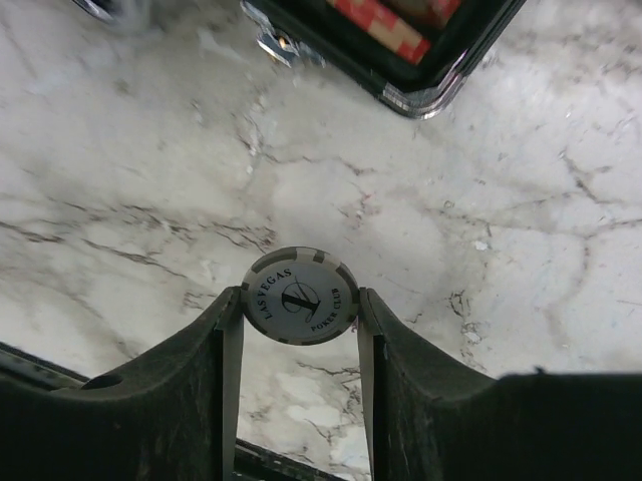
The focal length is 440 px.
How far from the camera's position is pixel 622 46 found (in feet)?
0.497

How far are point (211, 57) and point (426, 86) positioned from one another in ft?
0.271

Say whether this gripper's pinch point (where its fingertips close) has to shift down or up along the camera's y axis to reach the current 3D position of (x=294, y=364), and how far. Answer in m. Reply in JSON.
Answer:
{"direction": "down", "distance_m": 0.040}

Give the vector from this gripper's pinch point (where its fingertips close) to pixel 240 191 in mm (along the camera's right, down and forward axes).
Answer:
(-28, -40, 31)

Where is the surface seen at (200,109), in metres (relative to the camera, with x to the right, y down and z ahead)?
(-0.047, -0.051, 0.169)

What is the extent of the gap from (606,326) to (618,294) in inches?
0.64

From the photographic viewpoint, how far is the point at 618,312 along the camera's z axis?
0.190 meters

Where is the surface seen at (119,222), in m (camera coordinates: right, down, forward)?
(-0.088, -0.008, 0.189)

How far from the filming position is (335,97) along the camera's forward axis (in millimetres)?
164

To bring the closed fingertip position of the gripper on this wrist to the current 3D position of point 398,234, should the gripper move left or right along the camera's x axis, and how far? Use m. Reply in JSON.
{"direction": "right", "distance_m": 0.038}

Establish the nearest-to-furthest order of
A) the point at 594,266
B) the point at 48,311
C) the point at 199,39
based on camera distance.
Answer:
the point at 199,39 < the point at 594,266 < the point at 48,311

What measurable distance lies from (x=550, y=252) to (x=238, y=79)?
0.144 m

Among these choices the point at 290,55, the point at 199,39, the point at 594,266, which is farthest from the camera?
the point at 594,266

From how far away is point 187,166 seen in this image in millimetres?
178

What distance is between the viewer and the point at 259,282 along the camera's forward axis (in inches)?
5.63

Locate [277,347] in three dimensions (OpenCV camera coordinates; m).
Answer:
(-0.021, 0.051, 0.208)

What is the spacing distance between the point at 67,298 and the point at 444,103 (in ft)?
0.614

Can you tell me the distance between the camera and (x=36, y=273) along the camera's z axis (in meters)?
0.201

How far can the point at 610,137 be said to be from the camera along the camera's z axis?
16.3 cm

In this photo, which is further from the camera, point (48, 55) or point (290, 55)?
point (48, 55)

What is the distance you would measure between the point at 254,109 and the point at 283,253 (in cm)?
6.3

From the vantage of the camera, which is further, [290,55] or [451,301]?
[451,301]

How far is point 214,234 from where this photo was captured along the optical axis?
18.8 centimetres

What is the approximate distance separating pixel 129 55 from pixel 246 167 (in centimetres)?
5.9

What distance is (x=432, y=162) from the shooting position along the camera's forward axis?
0.171 m

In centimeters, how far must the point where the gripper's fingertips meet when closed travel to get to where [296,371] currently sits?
7.8

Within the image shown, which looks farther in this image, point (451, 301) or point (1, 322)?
point (1, 322)
